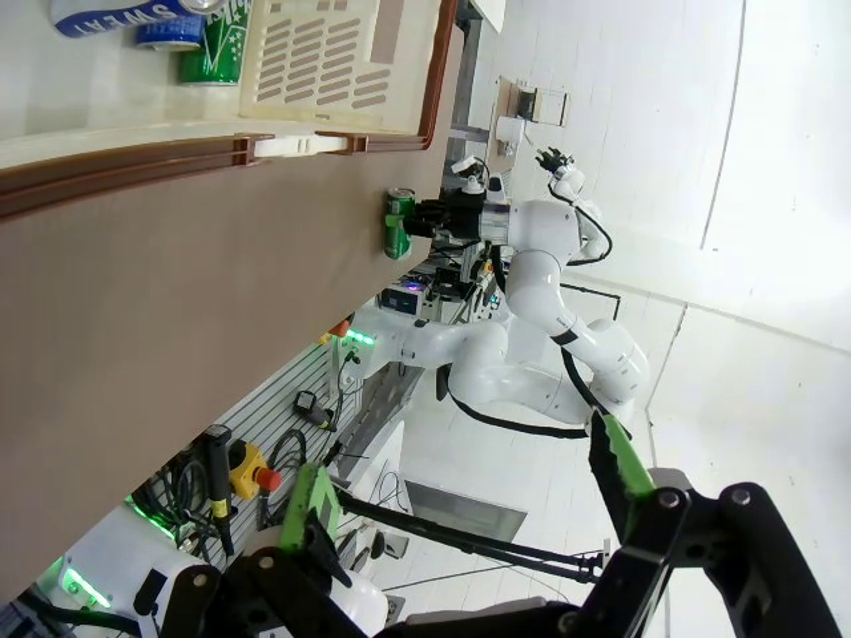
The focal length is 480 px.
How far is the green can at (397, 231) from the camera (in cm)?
94.0
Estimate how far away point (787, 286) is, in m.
3.787
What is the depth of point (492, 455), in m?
4.228
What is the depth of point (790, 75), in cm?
311.6
